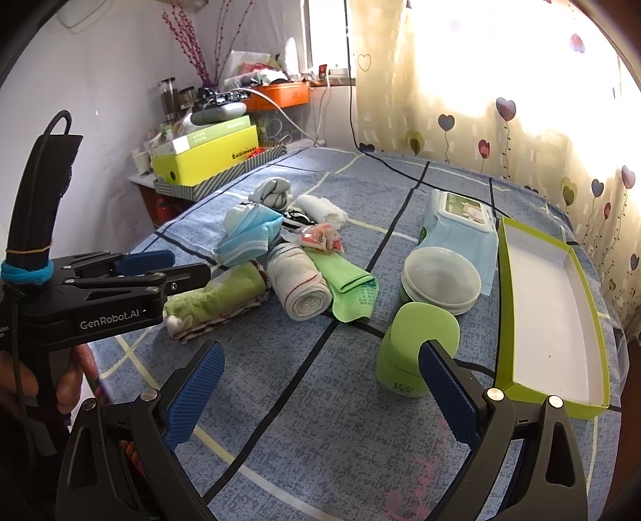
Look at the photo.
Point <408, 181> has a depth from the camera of 464 millimeters.
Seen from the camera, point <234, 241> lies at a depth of 241 millimeters.
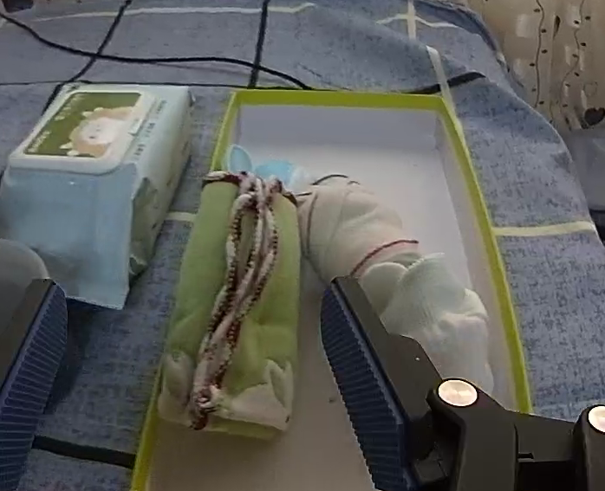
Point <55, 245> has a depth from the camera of 244 millimeters.
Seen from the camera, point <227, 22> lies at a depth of 516 millimeters.
